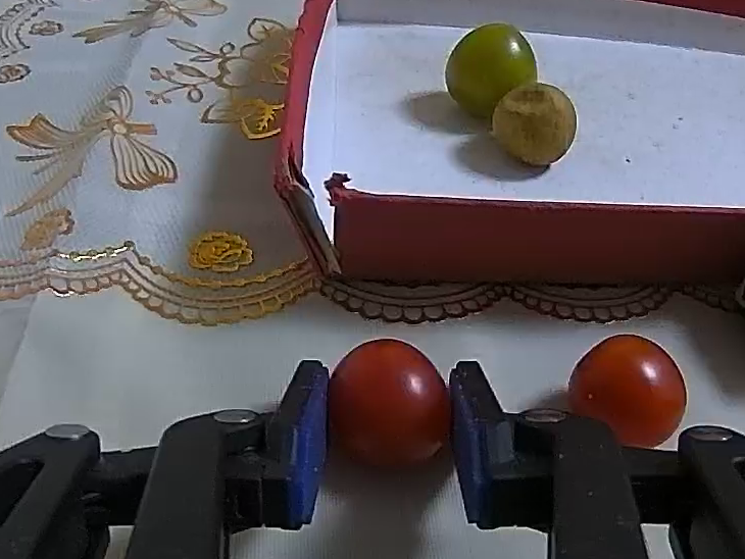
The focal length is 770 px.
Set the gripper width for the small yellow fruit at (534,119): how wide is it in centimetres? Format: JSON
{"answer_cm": 2.8}
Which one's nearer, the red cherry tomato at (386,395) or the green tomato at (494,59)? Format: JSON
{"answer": "red cherry tomato"}
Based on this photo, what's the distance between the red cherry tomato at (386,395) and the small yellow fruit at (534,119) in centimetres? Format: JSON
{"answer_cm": 12.9}
